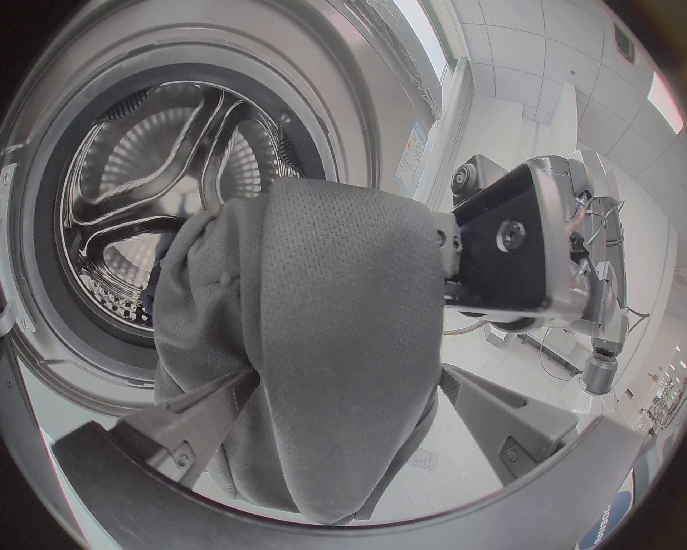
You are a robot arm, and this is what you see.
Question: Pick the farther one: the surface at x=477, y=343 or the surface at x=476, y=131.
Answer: Depth comparison of the surface at x=477, y=343 and the surface at x=476, y=131: the farther is the surface at x=476, y=131.

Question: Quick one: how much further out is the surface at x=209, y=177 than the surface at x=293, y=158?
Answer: The difference in camera distance, the surface at x=209, y=177 minus the surface at x=293, y=158, is 100mm.

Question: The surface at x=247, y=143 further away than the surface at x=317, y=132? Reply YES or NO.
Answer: YES

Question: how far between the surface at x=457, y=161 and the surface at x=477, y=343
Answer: The real-world distance between the surface at x=457, y=161 and the surface at x=477, y=343 is approximately 2052mm.

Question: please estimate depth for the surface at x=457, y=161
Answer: Seen from the camera, the surface at x=457, y=161 lies at a depth of 1824mm.

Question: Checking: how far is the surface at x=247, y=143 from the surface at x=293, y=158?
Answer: The direct distance between the surface at x=247, y=143 and the surface at x=293, y=158 works out to 265mm.

